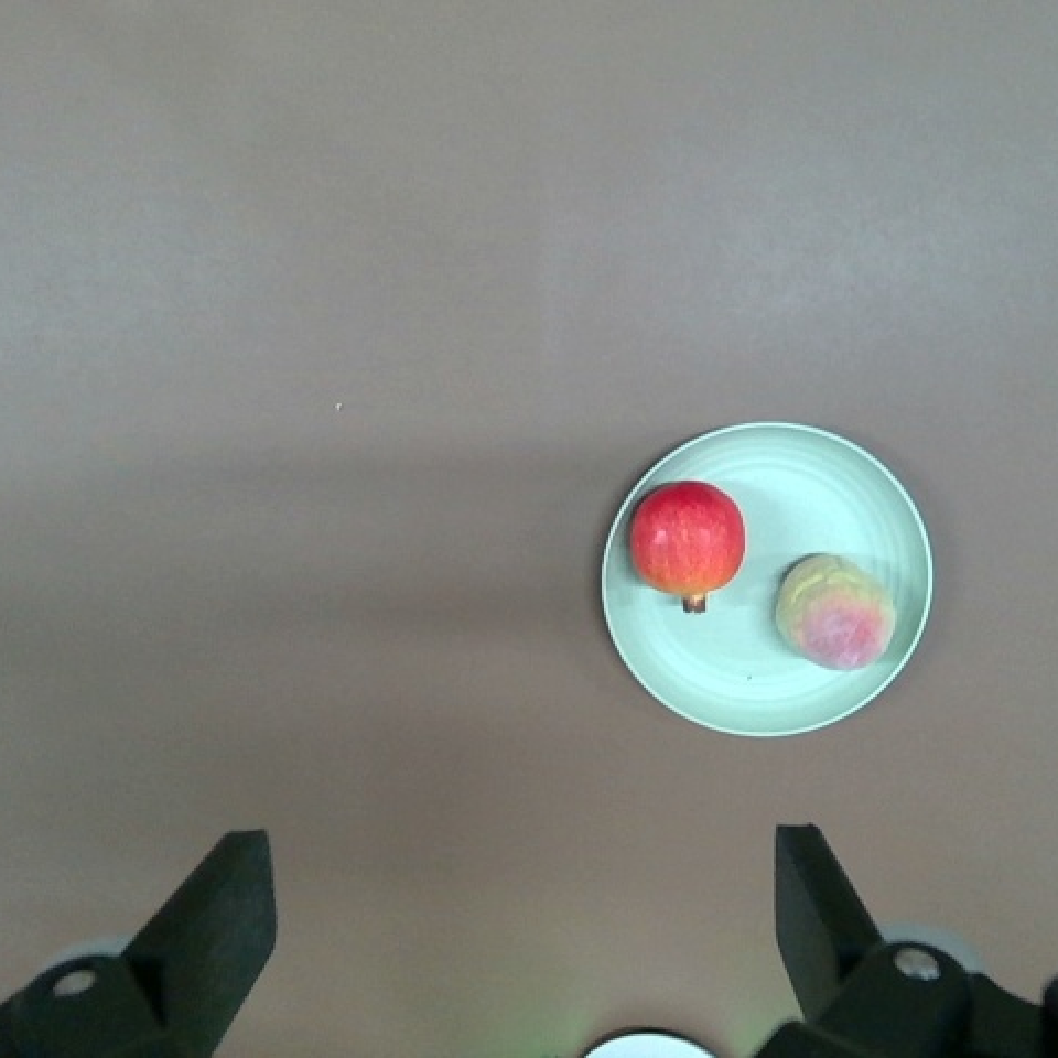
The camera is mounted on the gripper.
Query: check: width of the pomegranate at (686, 534) < 4 centimeters?
Result: Nope
Query: Does the green plate at (812, 494) measure wider than 12 centimeters across?
Result: Yep
Query: Checking: how far is the pomegranate at (686, 534) from my camera right now?
Result: 55.0 centimeters
